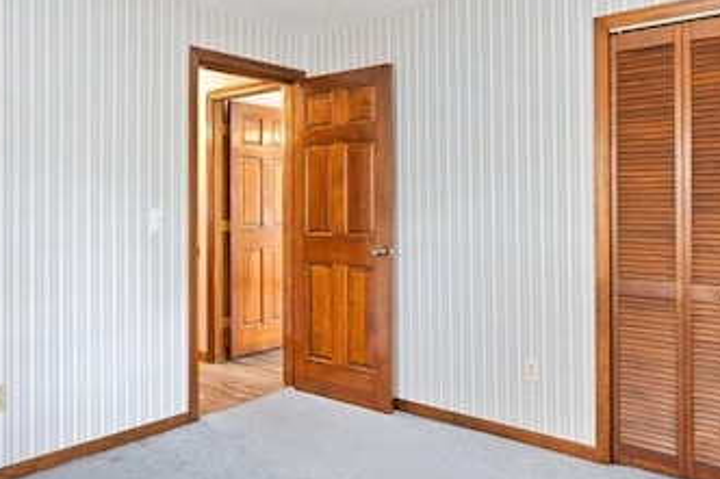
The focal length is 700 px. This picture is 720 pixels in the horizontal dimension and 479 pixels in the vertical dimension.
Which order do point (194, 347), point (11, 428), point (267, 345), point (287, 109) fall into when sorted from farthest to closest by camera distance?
point (267, 345), point (287, 109), point (194, 347), point (11, 428)

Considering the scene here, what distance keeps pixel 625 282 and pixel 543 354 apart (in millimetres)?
553

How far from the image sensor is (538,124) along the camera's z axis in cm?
345

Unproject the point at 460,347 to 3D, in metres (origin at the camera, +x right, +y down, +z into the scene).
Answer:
(0.55, 0.58, 3.83)

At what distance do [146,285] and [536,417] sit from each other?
211cm

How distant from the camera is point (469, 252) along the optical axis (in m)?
3.77

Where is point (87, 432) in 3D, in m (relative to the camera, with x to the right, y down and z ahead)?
(-1.31, 0.92, 3.39)

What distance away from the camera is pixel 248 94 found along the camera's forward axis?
488 cm

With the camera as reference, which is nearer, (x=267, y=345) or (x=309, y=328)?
(x=309, y=328)

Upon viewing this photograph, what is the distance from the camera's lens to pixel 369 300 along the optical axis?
13.5 feet

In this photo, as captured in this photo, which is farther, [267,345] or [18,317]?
[267,345]

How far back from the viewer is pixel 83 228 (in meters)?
3.35

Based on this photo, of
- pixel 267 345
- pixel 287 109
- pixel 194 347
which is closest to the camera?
pixel 194 347

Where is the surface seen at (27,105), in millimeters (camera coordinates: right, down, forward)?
(-1508, -611, 3100)

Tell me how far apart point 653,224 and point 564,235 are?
0.41 meters

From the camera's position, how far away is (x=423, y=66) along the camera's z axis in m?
3.92

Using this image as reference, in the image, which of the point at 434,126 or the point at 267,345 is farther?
the point at 267,345

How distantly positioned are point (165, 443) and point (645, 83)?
2877mm

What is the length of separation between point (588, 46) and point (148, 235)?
2.40 m

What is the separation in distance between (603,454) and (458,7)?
93.2 inches

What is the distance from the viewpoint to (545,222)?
136 inches

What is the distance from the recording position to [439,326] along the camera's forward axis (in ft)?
12.9

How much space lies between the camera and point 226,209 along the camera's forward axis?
5.29 m
